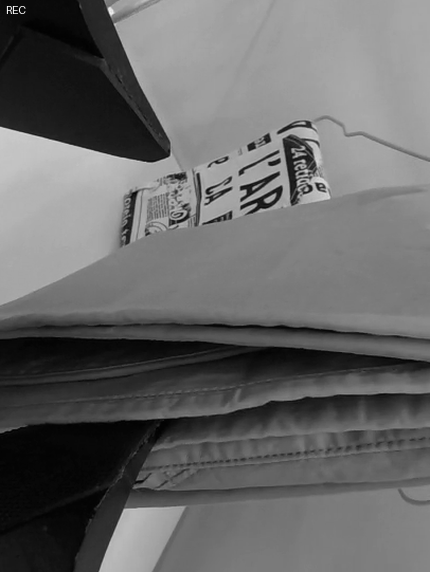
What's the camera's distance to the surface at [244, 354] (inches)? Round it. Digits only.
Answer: 5
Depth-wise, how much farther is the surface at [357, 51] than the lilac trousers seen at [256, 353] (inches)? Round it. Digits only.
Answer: 16
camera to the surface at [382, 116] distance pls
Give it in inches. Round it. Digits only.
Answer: 22
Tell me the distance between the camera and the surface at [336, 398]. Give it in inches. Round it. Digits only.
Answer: 4
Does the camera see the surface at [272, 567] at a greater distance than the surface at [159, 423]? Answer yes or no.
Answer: Yes
